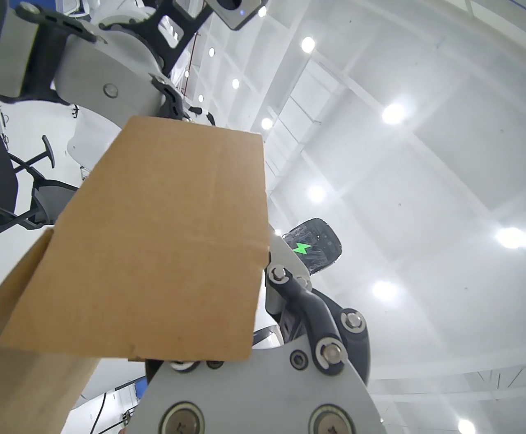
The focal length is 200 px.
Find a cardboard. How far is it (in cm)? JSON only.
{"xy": [154, 259], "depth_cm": 6.4}
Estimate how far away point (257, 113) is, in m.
6.234
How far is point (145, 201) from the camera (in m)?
0.077
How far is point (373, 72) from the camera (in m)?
4.285
